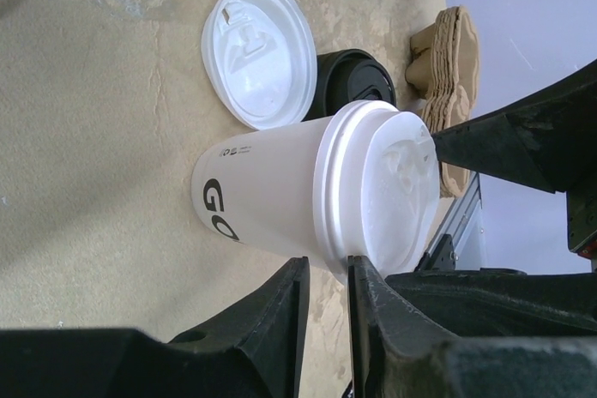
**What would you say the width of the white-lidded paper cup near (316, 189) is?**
Best guess: 7.0 centimetres.

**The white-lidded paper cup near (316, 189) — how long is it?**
13.3 centimetres end to end.

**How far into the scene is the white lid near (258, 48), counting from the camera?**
24.0 centimetres, roughly.

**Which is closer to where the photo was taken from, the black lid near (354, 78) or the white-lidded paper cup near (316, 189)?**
the white-lidded paper cup

